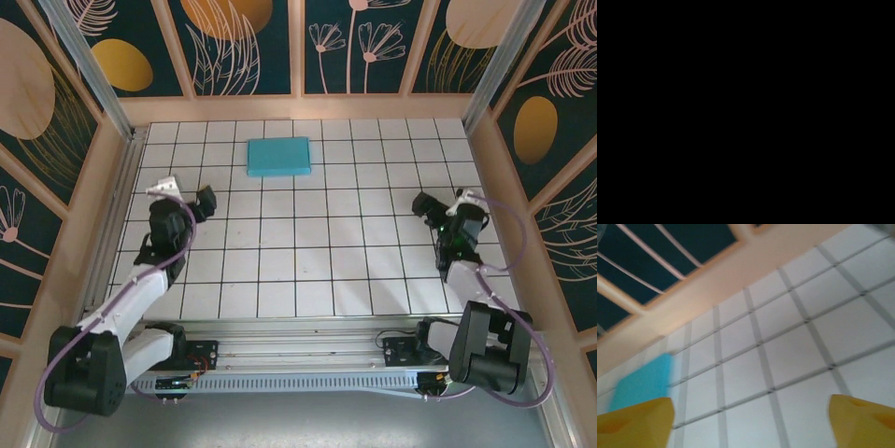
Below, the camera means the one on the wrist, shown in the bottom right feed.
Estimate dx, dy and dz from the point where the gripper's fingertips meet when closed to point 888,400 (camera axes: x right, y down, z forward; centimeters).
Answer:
(16.7, 3.9, 12.4)

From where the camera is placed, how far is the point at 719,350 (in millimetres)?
417

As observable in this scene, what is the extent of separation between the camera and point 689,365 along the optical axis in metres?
0.445

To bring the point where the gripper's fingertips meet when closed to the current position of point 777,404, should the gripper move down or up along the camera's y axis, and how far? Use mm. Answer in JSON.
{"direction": "down", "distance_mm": 68}

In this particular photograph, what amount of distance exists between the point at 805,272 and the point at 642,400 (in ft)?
1.539

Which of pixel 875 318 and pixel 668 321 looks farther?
pixel 668 321

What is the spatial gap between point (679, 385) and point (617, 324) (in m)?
0.283

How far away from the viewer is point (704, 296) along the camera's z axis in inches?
19.52

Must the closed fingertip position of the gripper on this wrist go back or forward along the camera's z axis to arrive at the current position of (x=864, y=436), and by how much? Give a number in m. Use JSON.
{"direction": "back", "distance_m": 0.027}

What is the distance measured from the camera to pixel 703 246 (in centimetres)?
40.2

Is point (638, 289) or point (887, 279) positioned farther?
point (638, 289)

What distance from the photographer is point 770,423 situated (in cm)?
27.4

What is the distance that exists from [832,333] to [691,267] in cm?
34.1

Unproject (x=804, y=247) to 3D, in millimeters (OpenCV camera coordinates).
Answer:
(140, -214, 434)

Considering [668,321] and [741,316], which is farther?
[668,321]

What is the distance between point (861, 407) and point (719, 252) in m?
0.424

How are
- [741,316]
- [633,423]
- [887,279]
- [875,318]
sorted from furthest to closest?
[741,316]
[887,279]
[875,318]
[633,423]

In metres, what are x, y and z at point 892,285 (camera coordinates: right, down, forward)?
(0.232, -0.083, 0.287)

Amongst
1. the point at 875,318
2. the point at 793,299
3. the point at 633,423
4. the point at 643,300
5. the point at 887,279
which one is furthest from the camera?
the point at 643,300

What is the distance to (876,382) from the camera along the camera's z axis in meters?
0.232

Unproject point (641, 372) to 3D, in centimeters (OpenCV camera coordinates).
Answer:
(-28.1, 9.3, 48.9)

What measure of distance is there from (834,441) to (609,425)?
0.239 metres

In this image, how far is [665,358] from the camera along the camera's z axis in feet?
1.558

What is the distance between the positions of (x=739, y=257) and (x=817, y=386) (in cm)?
33.0

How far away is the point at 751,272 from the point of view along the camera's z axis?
464 millimetres

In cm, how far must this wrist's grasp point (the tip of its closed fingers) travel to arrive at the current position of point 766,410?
21.1

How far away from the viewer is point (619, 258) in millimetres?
397
